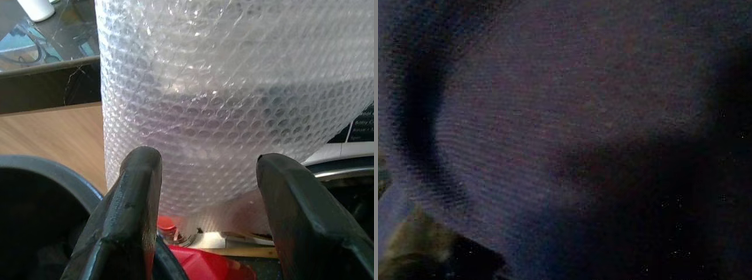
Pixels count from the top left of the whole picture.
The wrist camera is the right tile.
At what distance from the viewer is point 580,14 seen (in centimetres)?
6.2

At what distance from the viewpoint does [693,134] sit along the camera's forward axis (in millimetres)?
63

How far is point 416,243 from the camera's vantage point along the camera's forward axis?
0.064 metres

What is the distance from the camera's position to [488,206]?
2.43 inches

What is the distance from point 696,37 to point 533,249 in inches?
1.81

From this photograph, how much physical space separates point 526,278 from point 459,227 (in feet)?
0.050

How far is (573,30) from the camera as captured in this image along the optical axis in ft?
0.200

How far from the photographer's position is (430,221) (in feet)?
0.222

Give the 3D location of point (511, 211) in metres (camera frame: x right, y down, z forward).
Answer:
(-0.009, 0.012, 0.061)

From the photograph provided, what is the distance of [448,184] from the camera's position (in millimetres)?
64

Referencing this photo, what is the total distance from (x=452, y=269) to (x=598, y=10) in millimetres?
56

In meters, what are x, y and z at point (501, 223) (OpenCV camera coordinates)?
(-0.011, 0.015, 0.062)

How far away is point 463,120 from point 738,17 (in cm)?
5.1

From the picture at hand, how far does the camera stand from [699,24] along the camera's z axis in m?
0.063
